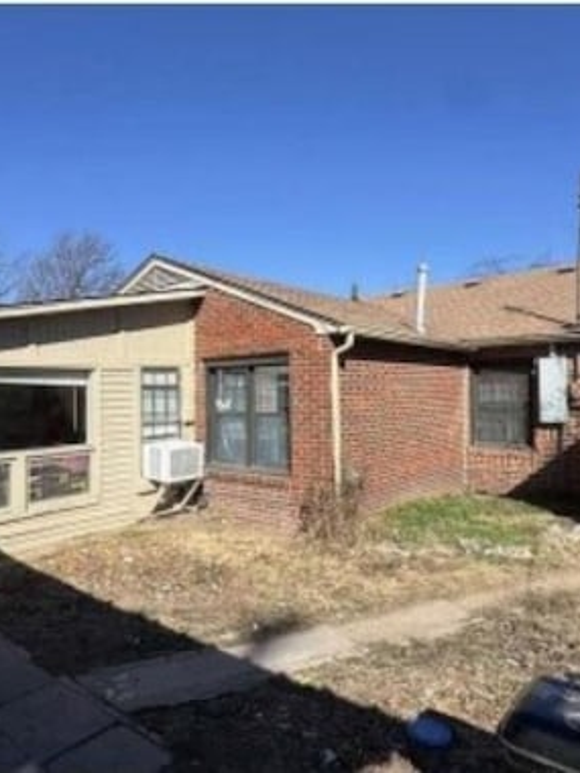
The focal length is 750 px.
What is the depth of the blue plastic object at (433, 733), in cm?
371.1
